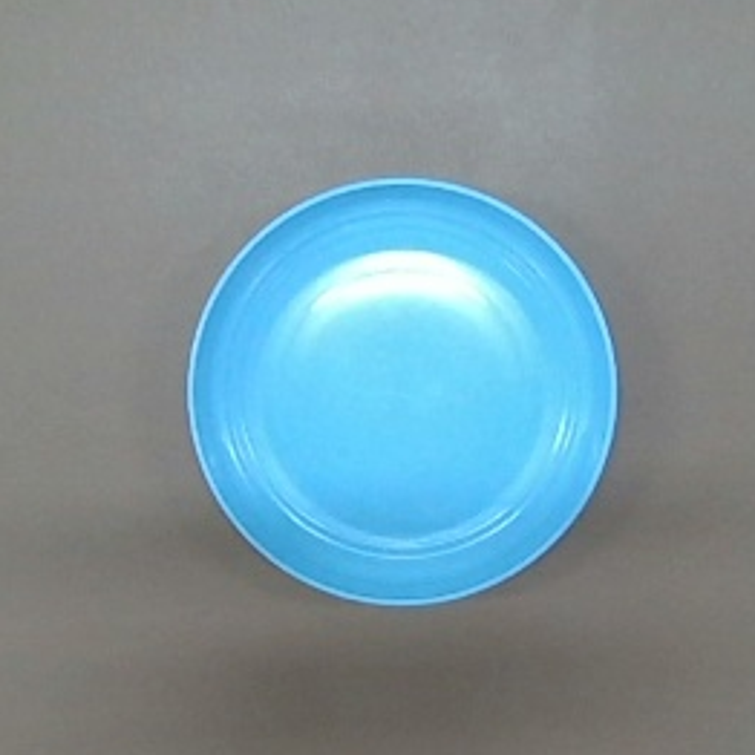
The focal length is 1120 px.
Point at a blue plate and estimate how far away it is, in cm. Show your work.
Location: (404, 376)
Edge pixels: (252, 242), (552, 542)
Apparent size = sqrt((552 - 252)**2 + (542 - 242)**2) = 424 px
True size ~ 19.6 cm
Depth = focal length * true size / apparent size = 1120 * 19.6 / 424 = 51.8 cm
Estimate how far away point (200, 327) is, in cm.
50.7
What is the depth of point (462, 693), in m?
0.562
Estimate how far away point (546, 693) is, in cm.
56.1
